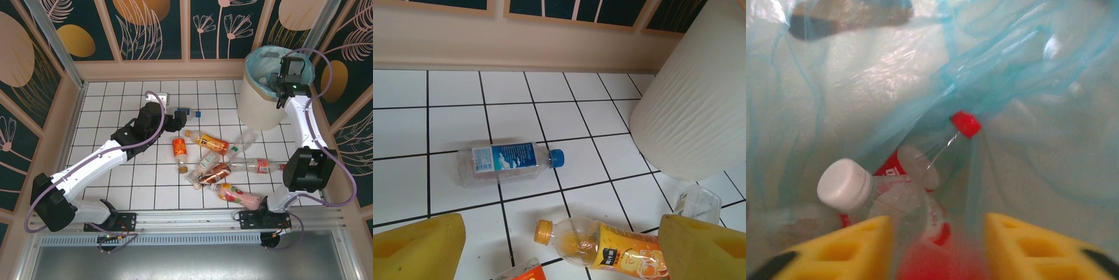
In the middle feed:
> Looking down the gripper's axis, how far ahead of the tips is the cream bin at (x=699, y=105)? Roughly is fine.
Along the tool axis, the cream bin at (x=699, y=105) sits beyond the tool tip by 27 centimeters.
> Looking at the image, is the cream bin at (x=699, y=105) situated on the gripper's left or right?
Relative to the gripper, the cream bin at (x=699, y=105) is on the right.
